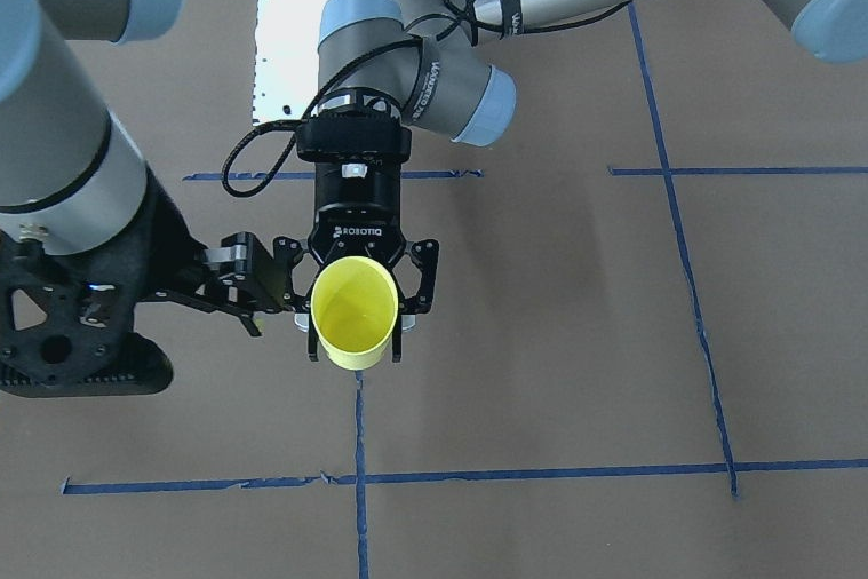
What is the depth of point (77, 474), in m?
0.820
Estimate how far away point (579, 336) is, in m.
0.918
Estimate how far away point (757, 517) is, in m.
0.840
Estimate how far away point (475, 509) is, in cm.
82.5
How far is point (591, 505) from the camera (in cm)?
83.7
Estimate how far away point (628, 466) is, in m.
0.852
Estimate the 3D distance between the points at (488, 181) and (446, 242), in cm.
11.1
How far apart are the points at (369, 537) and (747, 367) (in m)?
0.476
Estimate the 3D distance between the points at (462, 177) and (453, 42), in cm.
26.0
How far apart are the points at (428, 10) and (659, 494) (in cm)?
55.1
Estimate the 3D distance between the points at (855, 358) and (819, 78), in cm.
44.1
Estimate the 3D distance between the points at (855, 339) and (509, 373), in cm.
41.6
